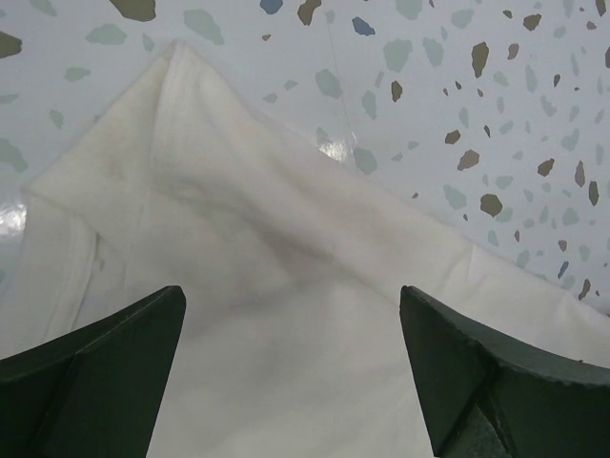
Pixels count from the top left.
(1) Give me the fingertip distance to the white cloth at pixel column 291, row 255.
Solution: Approx. 2.7 inches.
